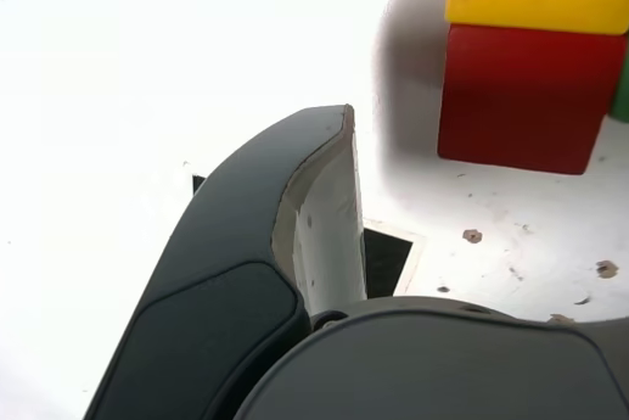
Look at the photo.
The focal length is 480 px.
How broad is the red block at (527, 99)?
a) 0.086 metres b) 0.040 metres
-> b
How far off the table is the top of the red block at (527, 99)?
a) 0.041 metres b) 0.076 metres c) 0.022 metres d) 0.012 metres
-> a
